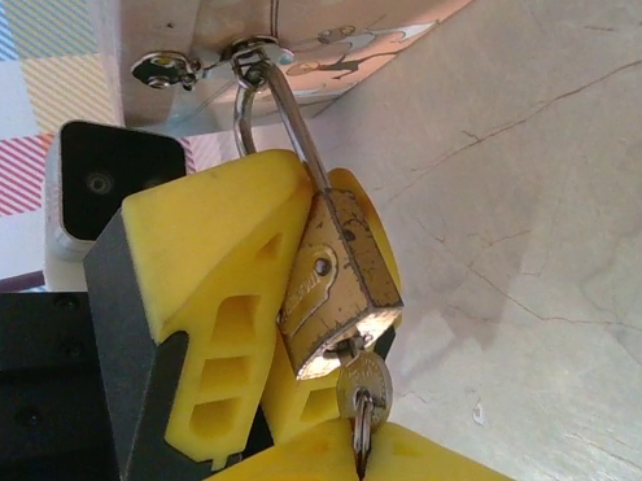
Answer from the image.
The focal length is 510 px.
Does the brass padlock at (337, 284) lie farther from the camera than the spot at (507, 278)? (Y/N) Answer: N
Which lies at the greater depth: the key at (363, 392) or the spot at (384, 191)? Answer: the spot at (384, 191)
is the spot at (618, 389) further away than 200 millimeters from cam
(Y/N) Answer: N
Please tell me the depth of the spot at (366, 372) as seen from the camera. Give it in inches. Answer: 3.7 inches
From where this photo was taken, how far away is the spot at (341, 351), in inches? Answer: 3.8 inches
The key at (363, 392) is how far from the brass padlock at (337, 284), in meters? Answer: 0.021 meters
